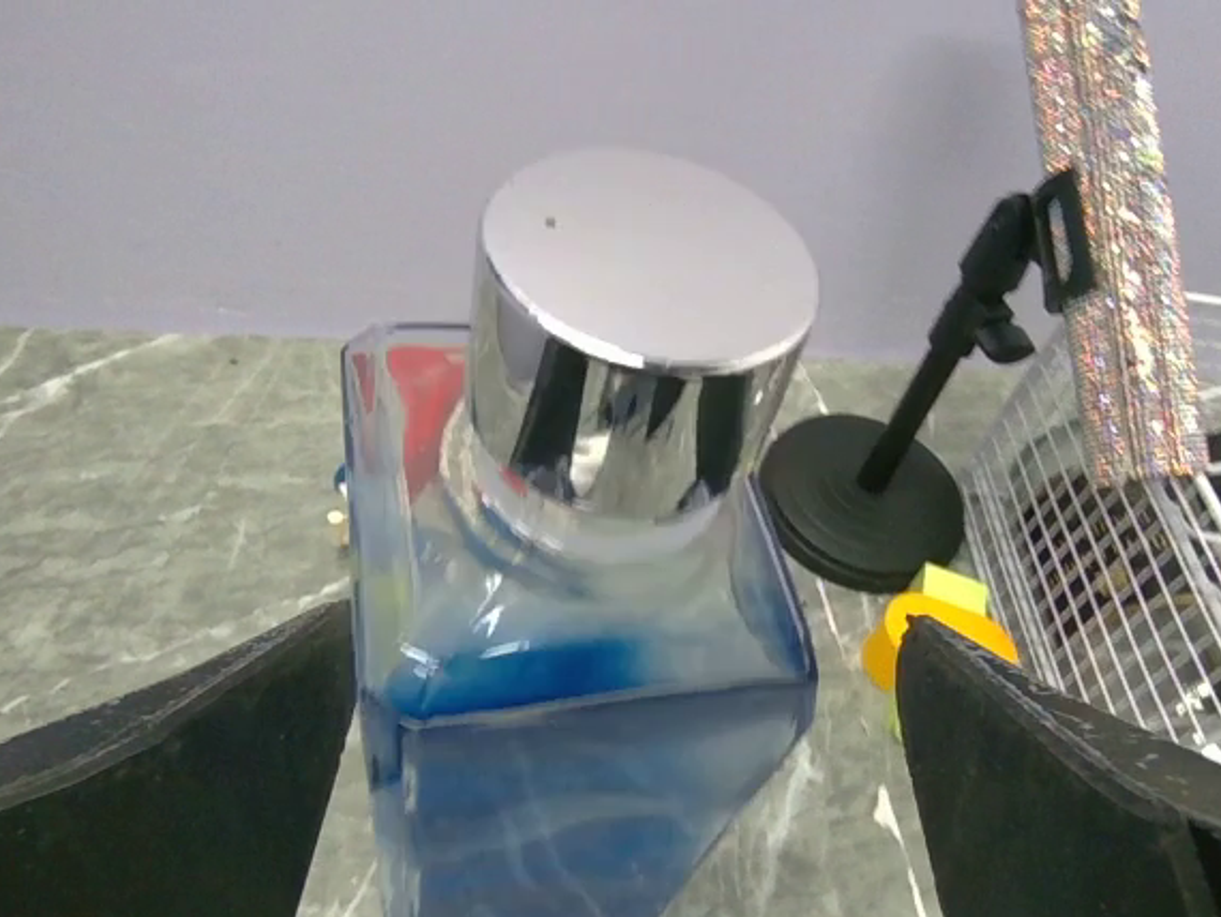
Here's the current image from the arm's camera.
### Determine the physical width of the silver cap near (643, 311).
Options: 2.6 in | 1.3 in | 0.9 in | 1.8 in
1.3 in

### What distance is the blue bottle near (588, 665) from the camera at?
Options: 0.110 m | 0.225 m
0.110 m

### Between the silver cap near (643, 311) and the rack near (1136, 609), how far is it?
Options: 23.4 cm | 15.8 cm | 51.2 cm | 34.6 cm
34.6 cm

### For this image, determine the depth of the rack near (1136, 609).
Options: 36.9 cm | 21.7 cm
36.9 cm

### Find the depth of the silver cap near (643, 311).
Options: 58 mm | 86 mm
86 mm

